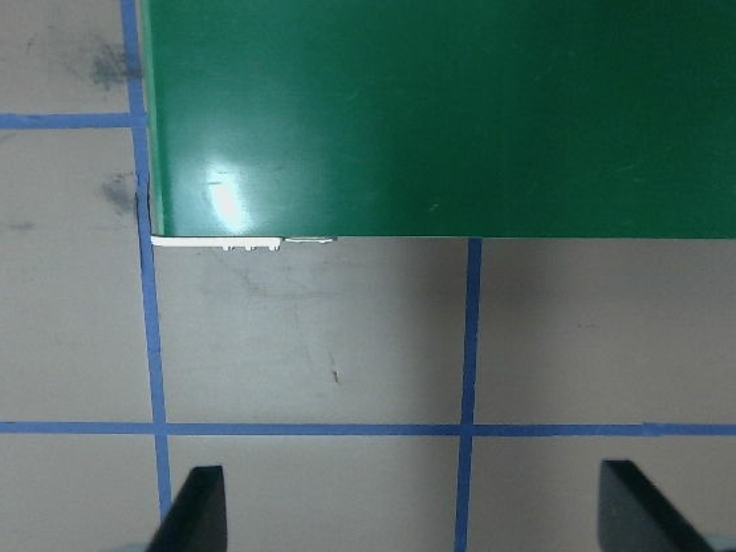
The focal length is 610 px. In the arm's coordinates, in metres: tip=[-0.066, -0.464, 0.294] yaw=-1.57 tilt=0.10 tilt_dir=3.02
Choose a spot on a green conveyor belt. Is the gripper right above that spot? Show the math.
Green conveyor belt: pixel (462, 109)
Going straight down, the gripper lands at: (381, 251)
Gap right in the picture ≈ 0.048 m
Gap up in the picture ≈ 0.099 m
Picture right, in the arm's axes = (cos(yaw), sin(yaw)) = (cos(-1.57), sin(-1.57)) = (0.001, -1.000)
Picture up, in the arm's axes = (-sin(yaw), cos(yaw)) = (1.000, 0.001)
Move = gap right × picture right + gap up × picture up = 0.048 × (0.001, -1.000) + 0.099 × (1.000, 0.001) = (0.099, -0.048) m
Goal = tip + move = (-0.066, -0.464) + (0.099, -0.048) = (0.033, -0.512) m
Distance to move = √(0.099² + (-0.048)²) = 0.110 m
Lined up (within 0.02 m)? 0.110 ≥ 0.02, so no
